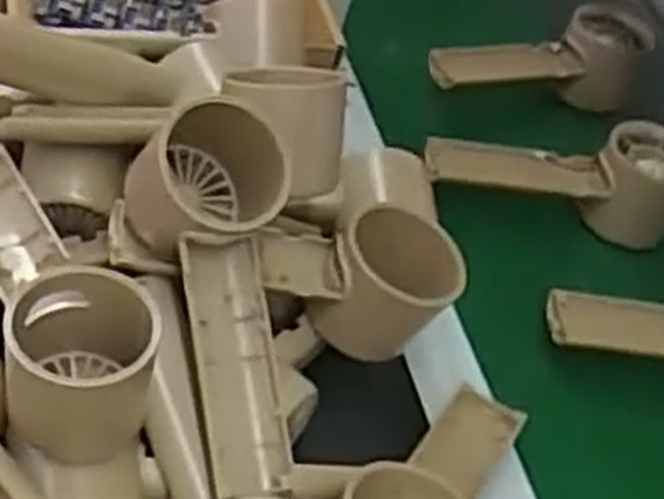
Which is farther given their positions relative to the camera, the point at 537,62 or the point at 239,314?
the point at 537,62

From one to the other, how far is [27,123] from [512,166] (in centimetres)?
30.7

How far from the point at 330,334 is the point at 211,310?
87 millimetres

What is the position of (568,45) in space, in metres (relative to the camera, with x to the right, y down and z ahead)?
(0.161, -0.141, 0.770)

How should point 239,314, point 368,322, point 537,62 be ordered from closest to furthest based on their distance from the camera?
point 239,314 → point 368,322 → point 537,62

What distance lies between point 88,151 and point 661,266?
1.204ft

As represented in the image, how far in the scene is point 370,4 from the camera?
1.09 m

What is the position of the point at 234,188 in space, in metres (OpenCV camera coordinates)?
(-0.043, -0.027, 0.470)

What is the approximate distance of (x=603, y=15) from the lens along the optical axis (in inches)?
30.24

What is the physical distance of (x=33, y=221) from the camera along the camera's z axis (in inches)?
17.83

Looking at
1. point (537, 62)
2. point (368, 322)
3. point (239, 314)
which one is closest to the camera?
point (239, 314)

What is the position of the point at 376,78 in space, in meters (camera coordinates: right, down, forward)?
(0.034, -0.134, 0.852)

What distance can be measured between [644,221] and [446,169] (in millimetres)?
132

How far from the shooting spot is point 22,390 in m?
0.43

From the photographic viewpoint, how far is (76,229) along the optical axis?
1.643 ft

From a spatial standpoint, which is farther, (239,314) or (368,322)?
(368,322)

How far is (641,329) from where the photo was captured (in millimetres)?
597

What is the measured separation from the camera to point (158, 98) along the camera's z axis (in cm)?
50.1

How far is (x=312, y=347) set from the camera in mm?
515

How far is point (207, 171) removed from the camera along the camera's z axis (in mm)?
477

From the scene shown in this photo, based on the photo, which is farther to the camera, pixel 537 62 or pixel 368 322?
pixel 537 62

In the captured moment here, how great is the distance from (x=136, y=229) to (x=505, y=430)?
205mm
